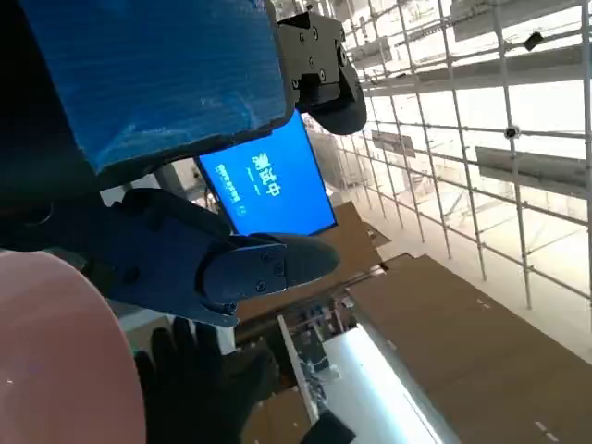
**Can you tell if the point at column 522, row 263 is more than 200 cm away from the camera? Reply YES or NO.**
YES.

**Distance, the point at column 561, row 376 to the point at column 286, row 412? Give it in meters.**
1.705 m.

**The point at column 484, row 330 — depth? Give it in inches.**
98.3 in.

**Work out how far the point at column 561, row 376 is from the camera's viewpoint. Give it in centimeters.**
203.5 cm.

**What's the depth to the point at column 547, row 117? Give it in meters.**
2.370 m.

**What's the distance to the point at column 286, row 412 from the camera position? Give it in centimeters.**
252.8 cm.

